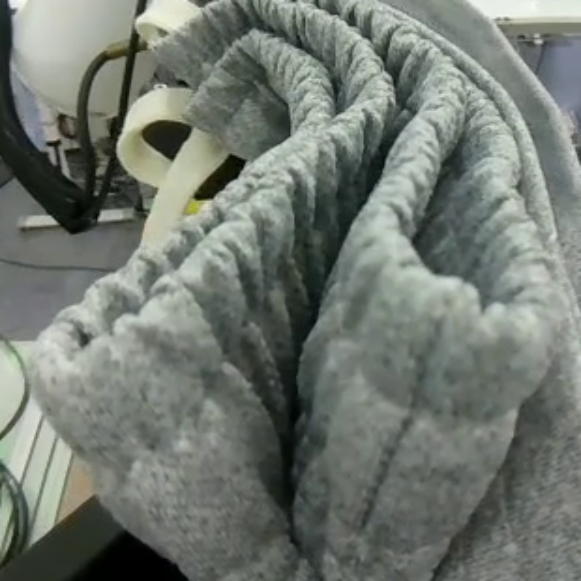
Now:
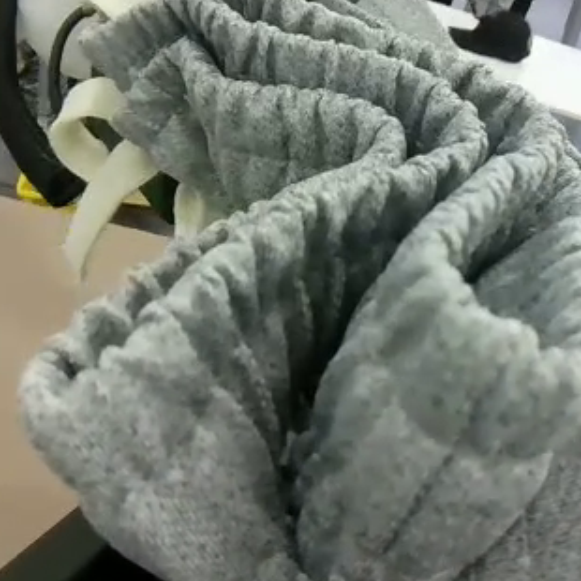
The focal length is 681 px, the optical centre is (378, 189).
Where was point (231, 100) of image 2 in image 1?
moved
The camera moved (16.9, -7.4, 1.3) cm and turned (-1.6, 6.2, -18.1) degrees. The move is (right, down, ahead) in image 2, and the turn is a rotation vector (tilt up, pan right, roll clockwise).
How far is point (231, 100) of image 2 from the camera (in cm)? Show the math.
In image 1: it moved, so can't triangulate
Depth ≈ 13.1 cm
